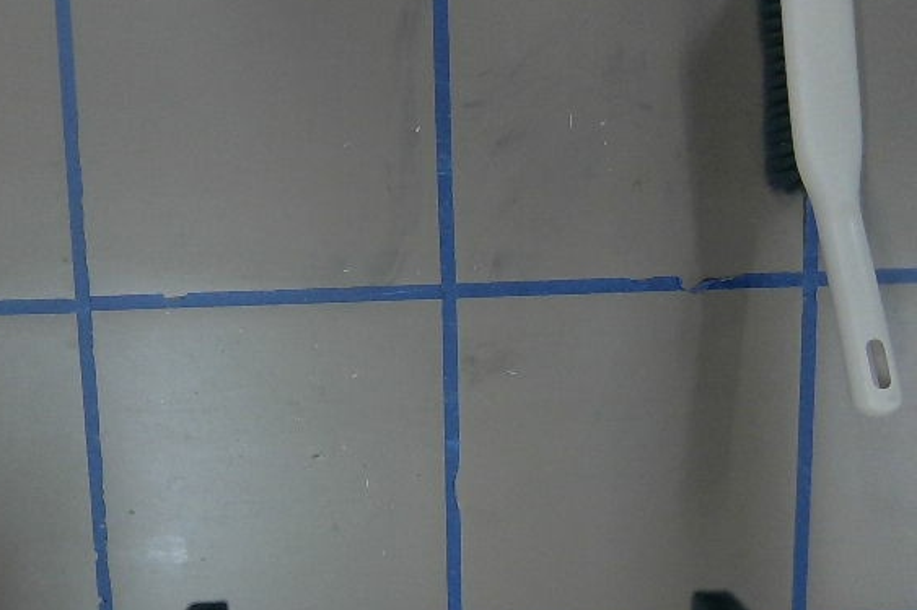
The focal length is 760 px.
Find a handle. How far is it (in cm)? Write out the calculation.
Location: (868, 352)
Opposite edges: (836, 197), (880, 414)
Size in pixels = sqrt((880 - 836)^2 + (414 - 197)^2) = 221 px
Physical size ≈ 12.5 cm
Depth = focal length * physical size / size in pixels = 760 * 12.5 / 221 = 43.0 cm
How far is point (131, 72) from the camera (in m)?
0.488
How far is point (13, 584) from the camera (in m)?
0.527
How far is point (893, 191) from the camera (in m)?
0.489
